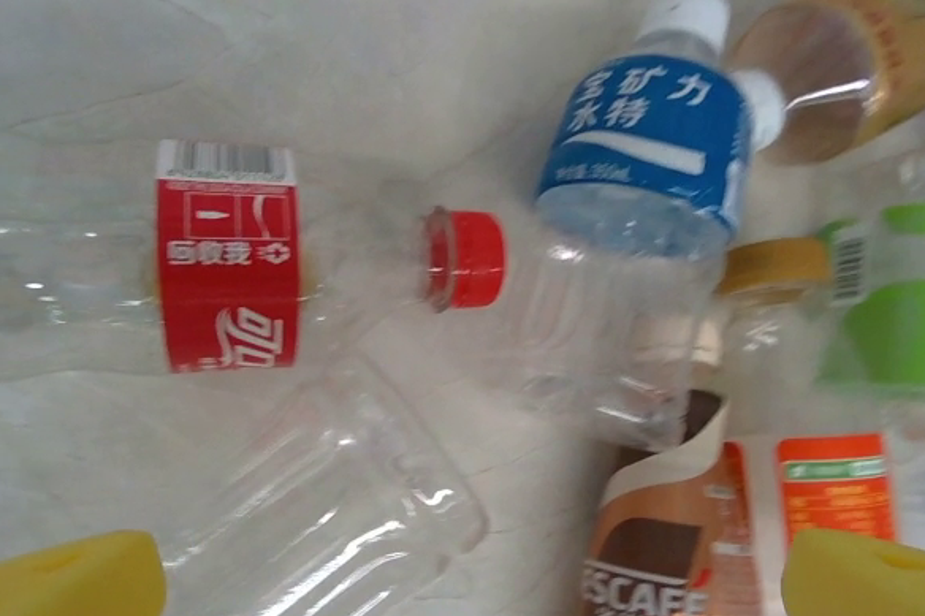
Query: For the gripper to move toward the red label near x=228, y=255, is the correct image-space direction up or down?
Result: up
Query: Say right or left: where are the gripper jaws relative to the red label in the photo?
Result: right
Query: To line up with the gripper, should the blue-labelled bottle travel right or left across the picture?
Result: left
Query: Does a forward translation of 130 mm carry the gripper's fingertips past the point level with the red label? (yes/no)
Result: yes
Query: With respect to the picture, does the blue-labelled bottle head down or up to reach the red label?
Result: down
